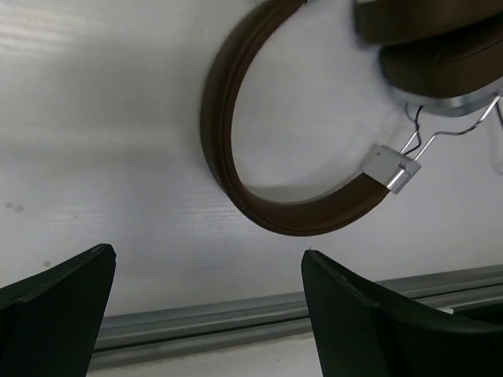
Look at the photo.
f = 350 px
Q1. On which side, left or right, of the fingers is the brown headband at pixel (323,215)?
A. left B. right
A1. B

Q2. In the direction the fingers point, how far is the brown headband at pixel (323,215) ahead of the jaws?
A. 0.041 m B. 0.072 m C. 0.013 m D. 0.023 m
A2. B

